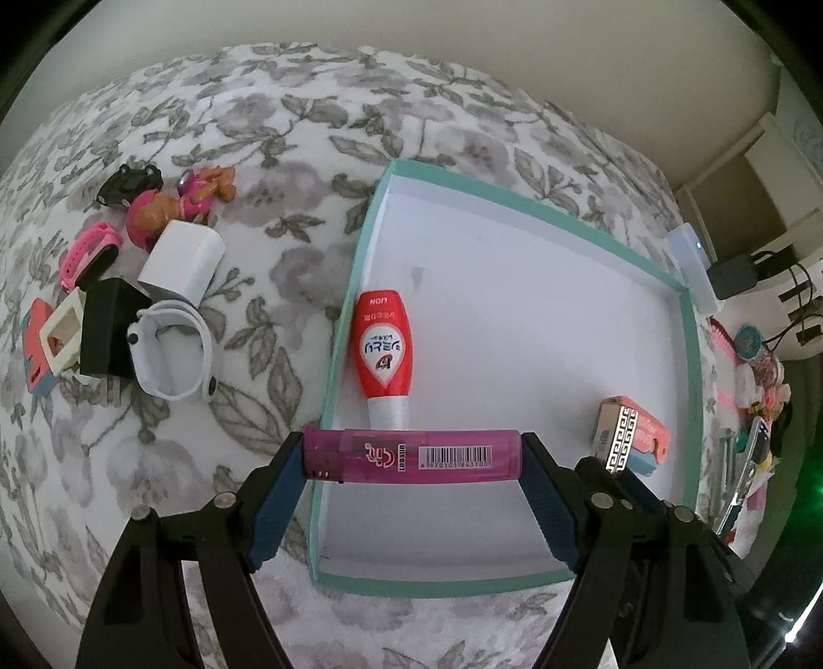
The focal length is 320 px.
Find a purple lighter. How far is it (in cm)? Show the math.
Location: (412, 456)
Edges: (412, 431), (412, 484)
Size in the image = 484 - 431 = 53 px
Actual size ~ 1.9 cm
Depth = focal length * actual size / size in the image = 320 * 1.9 / 53 = 11.5 cm
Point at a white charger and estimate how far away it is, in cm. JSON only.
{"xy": [182, 259], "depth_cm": 13.4}
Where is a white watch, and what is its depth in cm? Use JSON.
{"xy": [173, 355], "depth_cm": 14.6}
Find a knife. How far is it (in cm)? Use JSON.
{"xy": [645, 435], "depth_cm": 16.9}
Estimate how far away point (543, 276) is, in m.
0.20
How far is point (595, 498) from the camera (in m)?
0.07
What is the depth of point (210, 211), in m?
0.17
